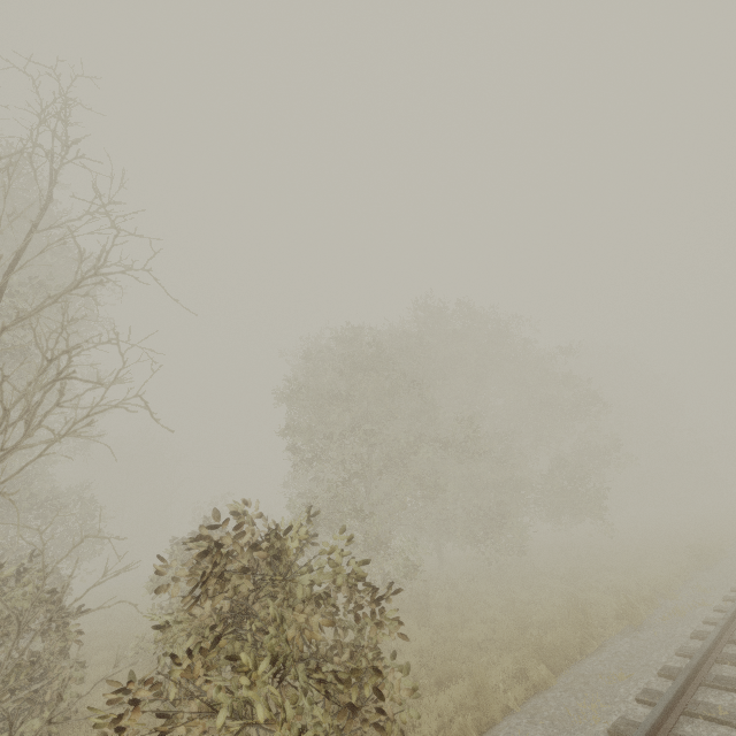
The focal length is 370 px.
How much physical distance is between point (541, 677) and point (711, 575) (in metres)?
9.66

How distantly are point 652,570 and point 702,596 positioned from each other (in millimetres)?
4443

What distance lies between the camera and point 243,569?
4.10m

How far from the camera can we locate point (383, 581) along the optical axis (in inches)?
472

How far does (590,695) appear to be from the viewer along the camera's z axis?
573 centimetres

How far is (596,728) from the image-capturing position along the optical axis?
15.4ft

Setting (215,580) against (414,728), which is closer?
(215,580)

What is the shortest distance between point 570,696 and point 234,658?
556 cm

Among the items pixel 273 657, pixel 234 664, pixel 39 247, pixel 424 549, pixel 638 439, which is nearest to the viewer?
pixel 273 657

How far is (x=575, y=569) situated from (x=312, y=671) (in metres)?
14.3

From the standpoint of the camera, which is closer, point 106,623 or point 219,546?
point 219,546

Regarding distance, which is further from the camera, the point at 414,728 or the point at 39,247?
the point at 39,247

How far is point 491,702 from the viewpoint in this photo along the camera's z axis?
5.82 metres

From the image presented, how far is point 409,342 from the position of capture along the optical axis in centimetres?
1803

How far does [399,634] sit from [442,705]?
2.69m

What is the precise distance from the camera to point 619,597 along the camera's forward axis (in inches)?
443

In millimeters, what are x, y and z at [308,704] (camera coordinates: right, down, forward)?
(-539, 3060, 3348)

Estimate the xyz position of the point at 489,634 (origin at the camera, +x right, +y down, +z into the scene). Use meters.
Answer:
(3.08, 6.75, 9.34)

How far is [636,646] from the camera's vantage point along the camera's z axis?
722cm

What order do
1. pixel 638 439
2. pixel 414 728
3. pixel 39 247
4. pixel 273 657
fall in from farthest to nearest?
1. pixel 638 439
2. pixel 39 247
3. pixel 414 728
4. pixel 273 657

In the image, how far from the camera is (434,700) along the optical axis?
614cm

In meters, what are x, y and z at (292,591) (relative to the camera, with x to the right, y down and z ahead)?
(-1.15, 3.42, 5.62)
